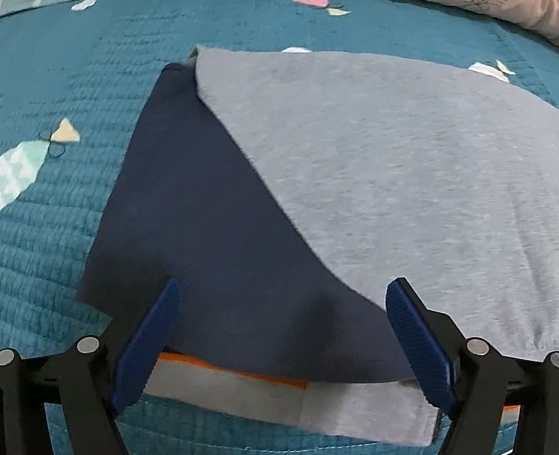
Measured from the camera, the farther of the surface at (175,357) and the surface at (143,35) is the surface at (143,35).
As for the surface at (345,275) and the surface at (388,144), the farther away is the surface at (388,144).
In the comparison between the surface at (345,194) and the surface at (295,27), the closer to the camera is the surface at (345,194).
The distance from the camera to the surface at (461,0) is 33.6 cm.
